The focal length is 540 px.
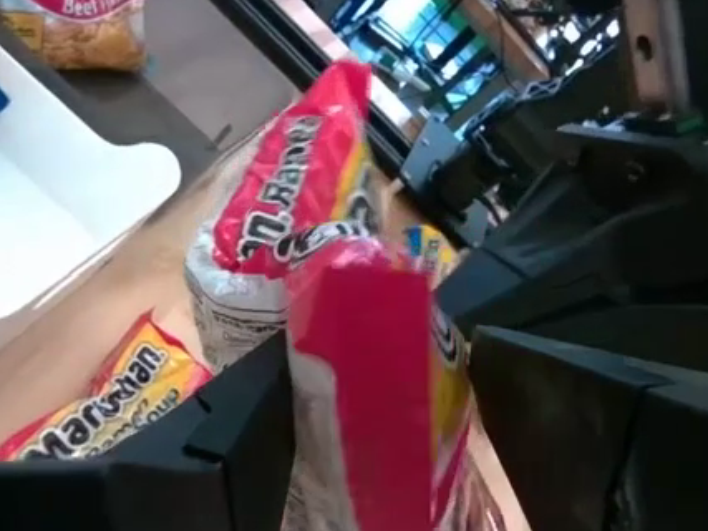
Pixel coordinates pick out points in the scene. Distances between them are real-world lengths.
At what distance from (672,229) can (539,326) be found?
1.51 inches

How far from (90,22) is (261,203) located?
296 millimetres

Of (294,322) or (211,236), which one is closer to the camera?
(294,322)

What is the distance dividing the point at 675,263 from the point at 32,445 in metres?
0.22

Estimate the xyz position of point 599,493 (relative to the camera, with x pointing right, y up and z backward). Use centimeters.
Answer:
(3.0, -2.8, -6.6)

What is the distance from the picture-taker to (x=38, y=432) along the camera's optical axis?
203mm

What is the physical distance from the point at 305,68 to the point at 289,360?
0.52m

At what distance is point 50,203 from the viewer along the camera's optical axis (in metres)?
0.29

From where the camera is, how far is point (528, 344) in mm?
89

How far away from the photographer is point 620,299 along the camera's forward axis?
0.14 meters

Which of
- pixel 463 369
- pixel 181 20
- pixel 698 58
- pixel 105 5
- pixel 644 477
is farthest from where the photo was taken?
pixel 181 20

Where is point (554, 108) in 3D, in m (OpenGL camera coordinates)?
(0.184, 0.144, -0.497)

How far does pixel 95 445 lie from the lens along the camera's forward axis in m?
0.21

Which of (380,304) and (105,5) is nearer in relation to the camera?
(380,304)

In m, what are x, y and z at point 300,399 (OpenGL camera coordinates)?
(-0.009, -0.022, -0.087)

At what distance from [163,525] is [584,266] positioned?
11.8 centimetres

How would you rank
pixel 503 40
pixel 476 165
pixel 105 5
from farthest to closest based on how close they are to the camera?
pixel 503 40 → pixel 476 165 → pixel 105 5

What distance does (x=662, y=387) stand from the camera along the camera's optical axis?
0.201 ft

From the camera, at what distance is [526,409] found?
0.08 m

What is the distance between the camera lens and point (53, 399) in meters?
0.24

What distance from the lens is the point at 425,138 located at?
0.64m

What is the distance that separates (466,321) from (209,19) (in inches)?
18.66

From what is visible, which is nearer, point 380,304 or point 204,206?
point 380,304
